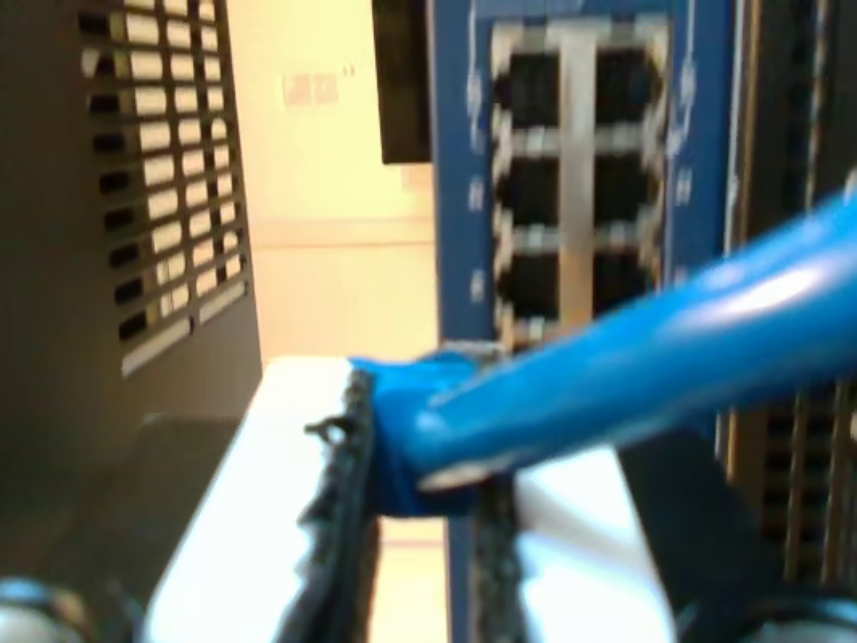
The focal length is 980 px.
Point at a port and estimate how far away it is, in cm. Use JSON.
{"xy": [625, 71], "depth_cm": 16.0}
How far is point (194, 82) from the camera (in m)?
0.52
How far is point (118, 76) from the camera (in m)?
0.43
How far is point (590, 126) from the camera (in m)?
0.16
